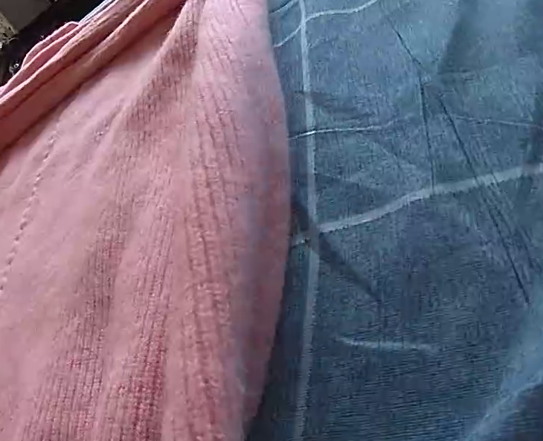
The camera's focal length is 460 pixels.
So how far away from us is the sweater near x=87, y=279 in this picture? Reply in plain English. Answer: 193mm, roughly.
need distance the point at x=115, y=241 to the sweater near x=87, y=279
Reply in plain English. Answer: About 22mm.
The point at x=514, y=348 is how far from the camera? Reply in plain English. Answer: It's 94mm away.
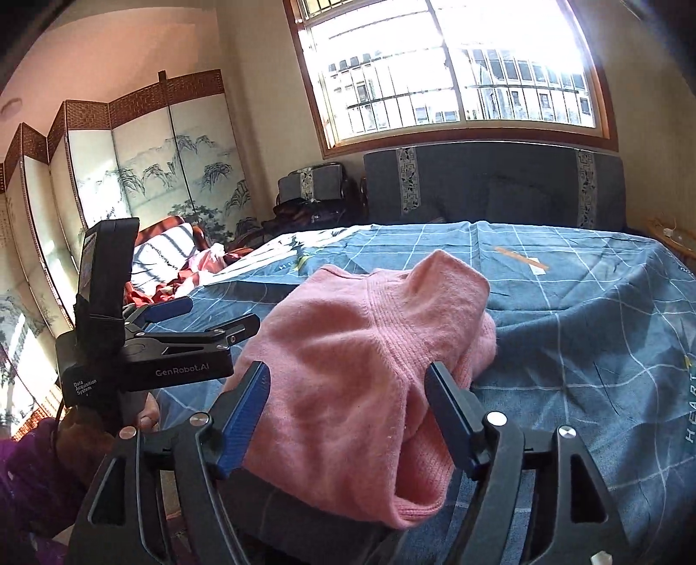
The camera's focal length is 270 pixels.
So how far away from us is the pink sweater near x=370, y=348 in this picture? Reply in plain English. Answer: 177mm, roughly.
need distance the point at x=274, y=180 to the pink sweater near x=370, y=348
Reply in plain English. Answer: About 2292mm.
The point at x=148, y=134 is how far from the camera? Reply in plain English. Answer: It's 1330mm away.
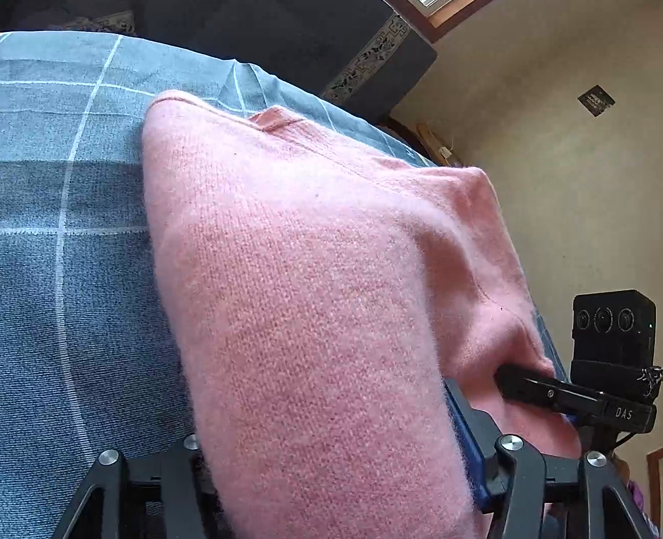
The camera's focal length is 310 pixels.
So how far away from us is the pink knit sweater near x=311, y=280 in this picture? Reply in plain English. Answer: 86mm, roughly.
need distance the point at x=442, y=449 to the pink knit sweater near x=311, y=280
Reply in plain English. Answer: About 60mm.
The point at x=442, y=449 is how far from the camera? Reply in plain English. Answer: It's 71mm away.
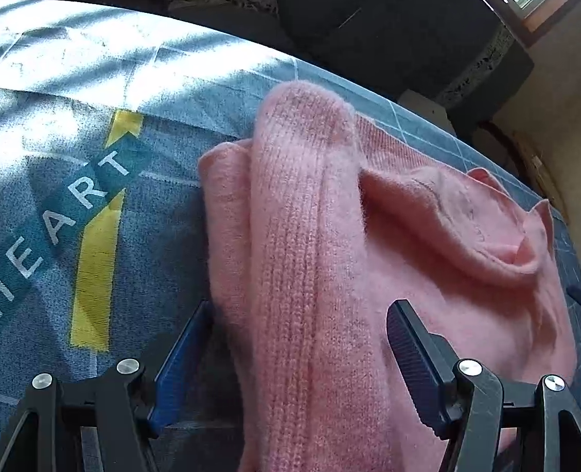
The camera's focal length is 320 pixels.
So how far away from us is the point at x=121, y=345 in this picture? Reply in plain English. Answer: 120mm, roughly.
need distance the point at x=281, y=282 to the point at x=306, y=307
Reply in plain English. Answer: About 12mm.
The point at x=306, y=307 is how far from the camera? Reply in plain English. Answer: It's 103mm away.
